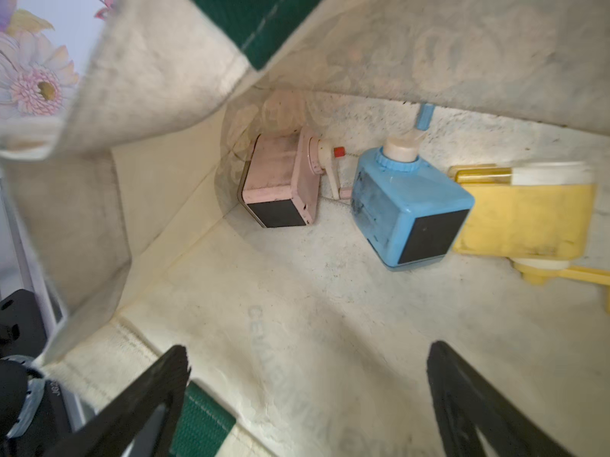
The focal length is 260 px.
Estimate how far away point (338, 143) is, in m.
0.247
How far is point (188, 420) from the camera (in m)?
0.139
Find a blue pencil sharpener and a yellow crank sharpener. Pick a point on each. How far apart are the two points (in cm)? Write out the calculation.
Blue pencil sharpener: pixel (411, 206), depth ≈ 16.0 cm
Yellow crank sharpener: pixel (528, 221), depth ≈ 17.1 cm
Offset in the image plane ≈ 8.4 cm
Depth offset = 17.1 − 16.0 = 1.1 cm
Distance = √(offset in the image plane² + depth offset²) = √(8.4² + 1.1²) = 8.5 cm
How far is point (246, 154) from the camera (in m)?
0.242
